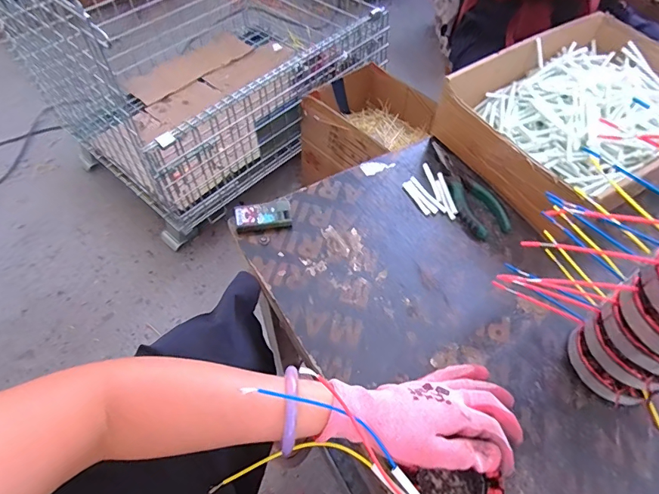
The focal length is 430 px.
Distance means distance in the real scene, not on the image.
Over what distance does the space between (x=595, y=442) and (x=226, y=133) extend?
902 millimetres

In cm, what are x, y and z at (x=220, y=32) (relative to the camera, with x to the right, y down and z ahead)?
(-39.0, -76.9, 155.4)

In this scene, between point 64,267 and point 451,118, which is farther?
point 64,267

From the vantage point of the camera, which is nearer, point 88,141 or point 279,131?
point 279,131

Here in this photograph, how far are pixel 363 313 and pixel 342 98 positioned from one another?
880 mm

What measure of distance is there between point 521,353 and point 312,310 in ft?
0.732

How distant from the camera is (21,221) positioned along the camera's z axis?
1.251m

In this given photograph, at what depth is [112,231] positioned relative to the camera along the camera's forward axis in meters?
1.229

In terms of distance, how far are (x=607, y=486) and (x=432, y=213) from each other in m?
0.326

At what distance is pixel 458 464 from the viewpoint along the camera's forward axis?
33.9 cm

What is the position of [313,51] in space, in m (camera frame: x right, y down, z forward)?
(-0.041, -0.491, 1.090)

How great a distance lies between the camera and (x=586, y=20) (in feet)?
2.074

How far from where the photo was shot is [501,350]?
446 millimetres

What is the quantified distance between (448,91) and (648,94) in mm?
282

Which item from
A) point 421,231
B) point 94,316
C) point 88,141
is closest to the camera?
point 421,231

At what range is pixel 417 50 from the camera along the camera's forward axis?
209.2 cm

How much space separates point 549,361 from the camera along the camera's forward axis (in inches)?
17.38

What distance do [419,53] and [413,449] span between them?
82.81 inches

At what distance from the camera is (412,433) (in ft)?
1.105

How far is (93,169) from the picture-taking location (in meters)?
1.360

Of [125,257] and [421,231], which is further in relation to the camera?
[125,257]

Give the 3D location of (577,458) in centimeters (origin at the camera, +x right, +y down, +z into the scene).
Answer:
(22.6, 19.3, 38.8)

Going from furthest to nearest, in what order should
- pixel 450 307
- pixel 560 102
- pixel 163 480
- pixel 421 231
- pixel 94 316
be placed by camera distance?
pixel 94 316 → pixel 560 102 → pixel 421 231 → pixel 450 307 → pixel 163 480
